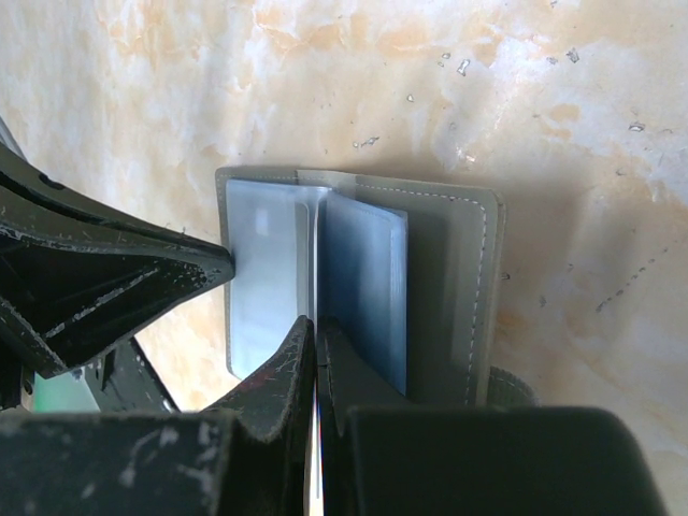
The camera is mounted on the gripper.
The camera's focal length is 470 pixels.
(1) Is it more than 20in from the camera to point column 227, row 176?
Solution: no
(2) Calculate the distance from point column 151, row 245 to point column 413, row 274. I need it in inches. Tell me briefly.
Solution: Best guess: 4.1in.
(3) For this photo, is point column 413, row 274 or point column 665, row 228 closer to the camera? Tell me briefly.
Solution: Going with point column 665, row 228.
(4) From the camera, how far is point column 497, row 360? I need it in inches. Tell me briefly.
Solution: 5.4in, roughly.
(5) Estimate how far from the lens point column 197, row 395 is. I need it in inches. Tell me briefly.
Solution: 11.2in or so.
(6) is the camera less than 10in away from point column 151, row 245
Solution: yes
